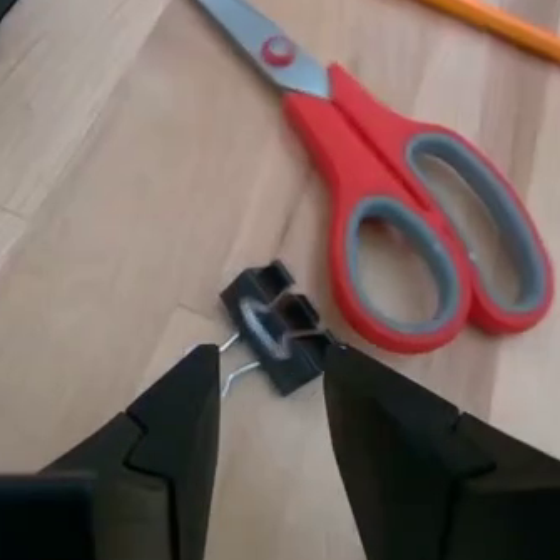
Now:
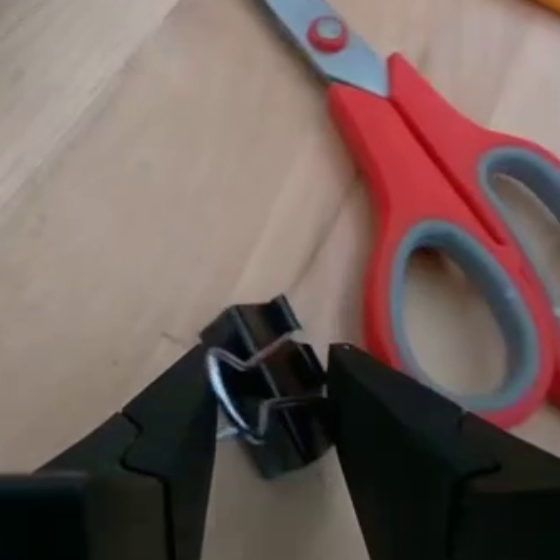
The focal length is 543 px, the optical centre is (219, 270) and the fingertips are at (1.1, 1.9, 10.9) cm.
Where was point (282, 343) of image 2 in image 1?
[283, 295]
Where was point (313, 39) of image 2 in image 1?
[267, 56]
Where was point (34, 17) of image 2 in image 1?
[31, 54]
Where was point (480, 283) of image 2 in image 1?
[414, 240]
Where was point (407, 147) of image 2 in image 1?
[349, 140]
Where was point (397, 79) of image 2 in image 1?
[336, 84]
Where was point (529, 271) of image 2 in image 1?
[450, 228]
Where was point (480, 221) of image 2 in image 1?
[411, 193]
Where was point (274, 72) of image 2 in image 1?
[238, 87]
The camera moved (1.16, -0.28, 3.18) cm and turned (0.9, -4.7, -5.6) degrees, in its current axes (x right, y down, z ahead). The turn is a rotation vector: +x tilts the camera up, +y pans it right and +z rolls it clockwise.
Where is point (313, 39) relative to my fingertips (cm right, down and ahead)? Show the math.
Match in image 1: (267, 56)
Lens distortion: small
With the camera's turn undone = (267, 56) rotated by (-0.9, 4.7, 5.6) degrees = (332, 71)
Shift in y = 71 - 39 = 32 px
Pixels from centre = 71 - 270 = -199 px
Depth = (focal length * move down - pixels from centre * move ahead) / shift = (543 * (-0.28) - (-199) * 3.18) / 32 = (-152.04 - (-632.82)) / 32 = 480.78 / 32 = 15.0 cm
Right of the camera = (x - centre x) * depth / focal length = (313 - 219) * 15.0 / 543 = 2.6 cm
Down from the camera = (y - centre y) * depth / focal length = (39 - 270) * 15.0 / 543 = -6.4 cm
From the fingertips = (right, down, depth) - fingertips = (2.6, -6.4, 15.0) - (1.1, 1.9, 10.9) = (1.5, -8.3, 4.1) cm
Would closing now pinch that exact spot? no
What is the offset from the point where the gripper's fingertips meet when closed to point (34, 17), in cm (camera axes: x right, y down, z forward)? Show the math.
Match in image 1: (31, 54)
Lens distortion: small
With the camera's turn undone = (31, 54) rotated by (-0.9, 4.7, 5.6) degrees = (101, 54)
Shift in x = 101 - 34 = 67 px
Pixels from centre = 101 - 219 = -118 px
Depth = (focal length * move right - pixels from centre * move ahead) / shift = (543 * 1.16 - (-118) * 3.18) / 67 = (629.88 - (-375.24)) / 67 = 1005.12 / 67 = 15.0 cm
Right of the camera = (x - centre x) * depth / focal length = (34 - 219) * 15.0 / 543 = -5.1 cm
Down from the camera = (y - centre y) * depth / focal length = (17 - 270) * 15.0 / 543 = -7.0 cm
From the fingertips = (right, down, depth) - fingertips = (-5.1, -7.0, 15.0) - (1.1, 1.9, 10.9) = (-6.2, -8.9, 4.1) cm
Would closing now pinch that exact spot? no
